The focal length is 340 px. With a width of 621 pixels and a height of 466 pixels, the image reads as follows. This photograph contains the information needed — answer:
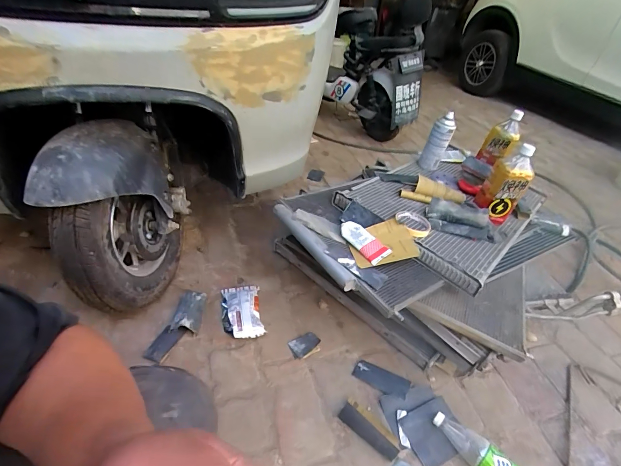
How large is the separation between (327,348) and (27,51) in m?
0.863

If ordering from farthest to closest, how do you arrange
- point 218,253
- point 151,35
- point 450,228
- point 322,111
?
point 322,111, point 218,253, point 450,228, point 151,35

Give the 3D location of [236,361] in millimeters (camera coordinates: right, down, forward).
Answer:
(-184, 319, 855)

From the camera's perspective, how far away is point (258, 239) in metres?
1.251

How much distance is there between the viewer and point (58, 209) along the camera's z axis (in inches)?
26.93

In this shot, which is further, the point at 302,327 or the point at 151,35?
the point at 302,327

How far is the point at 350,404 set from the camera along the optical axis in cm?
76.0

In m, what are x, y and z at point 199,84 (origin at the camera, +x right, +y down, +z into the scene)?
(-0.223, -0.299, 0.692)

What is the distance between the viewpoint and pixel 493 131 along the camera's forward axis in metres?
1.040

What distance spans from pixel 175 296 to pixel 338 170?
38.15 inches

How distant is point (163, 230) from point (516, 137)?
104.8 cm

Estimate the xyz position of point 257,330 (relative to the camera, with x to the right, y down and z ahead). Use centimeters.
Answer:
(-13.7, 25.0, 88.5)

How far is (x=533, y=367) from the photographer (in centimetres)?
89.7

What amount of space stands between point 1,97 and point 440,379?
3.579 feet

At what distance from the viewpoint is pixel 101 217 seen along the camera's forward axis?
2.354ft

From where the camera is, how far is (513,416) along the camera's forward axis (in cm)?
80.1

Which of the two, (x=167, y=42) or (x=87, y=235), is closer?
(x=167, y=42)

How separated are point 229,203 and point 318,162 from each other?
521 millimetres

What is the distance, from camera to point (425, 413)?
78.5 cm

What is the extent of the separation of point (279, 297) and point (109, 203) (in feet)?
1.699

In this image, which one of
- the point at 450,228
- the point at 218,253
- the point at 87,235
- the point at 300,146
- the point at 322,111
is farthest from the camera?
the point at 322,111

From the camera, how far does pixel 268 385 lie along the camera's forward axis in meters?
0.822
